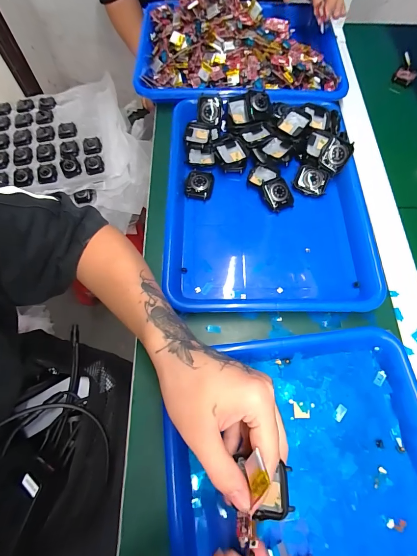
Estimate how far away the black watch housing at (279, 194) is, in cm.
39.6
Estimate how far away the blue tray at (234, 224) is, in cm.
39.8
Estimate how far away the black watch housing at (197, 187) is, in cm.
41.1
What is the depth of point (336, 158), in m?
0.393
